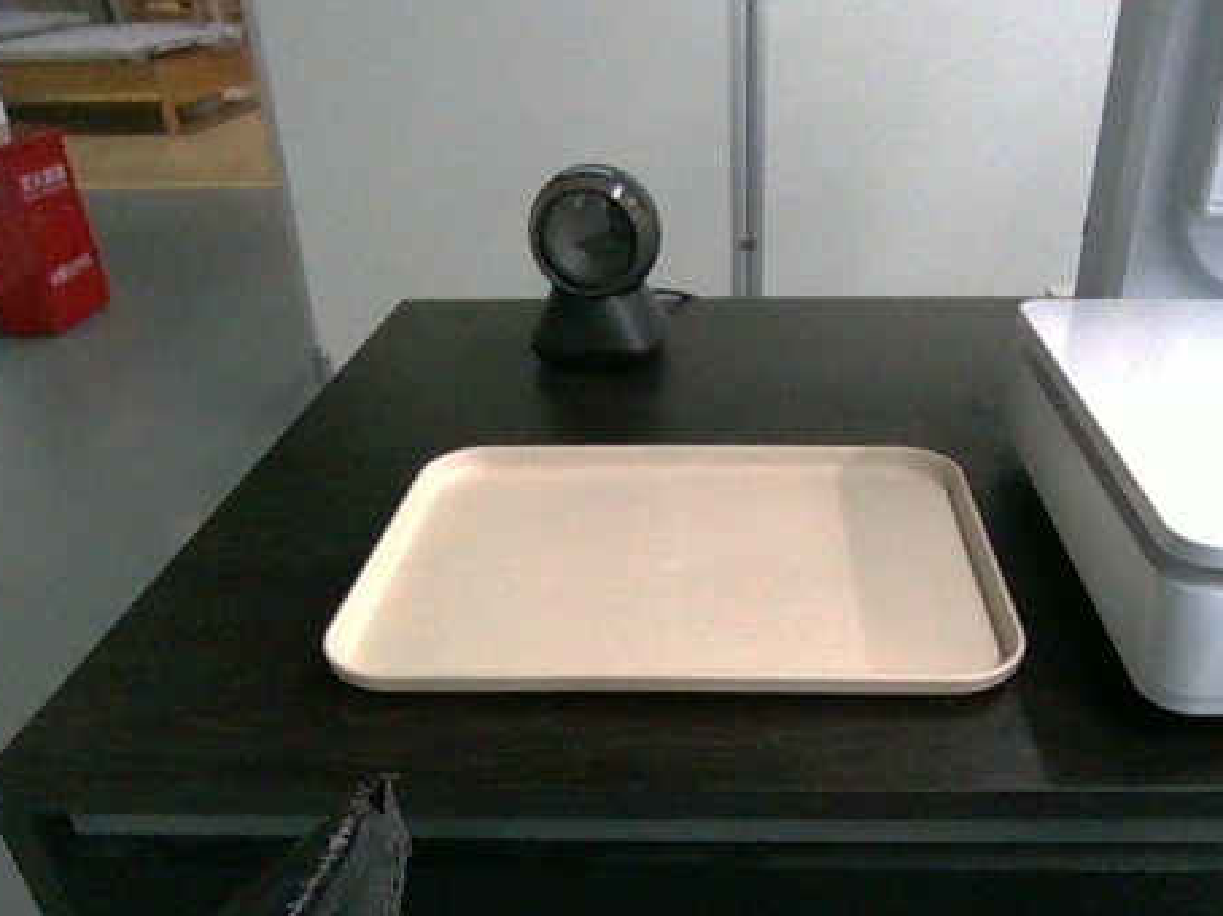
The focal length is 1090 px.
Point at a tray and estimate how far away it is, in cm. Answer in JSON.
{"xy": [677, 567], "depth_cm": 53.4}
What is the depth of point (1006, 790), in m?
0.40
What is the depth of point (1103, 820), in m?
0.40
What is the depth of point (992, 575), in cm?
50.5
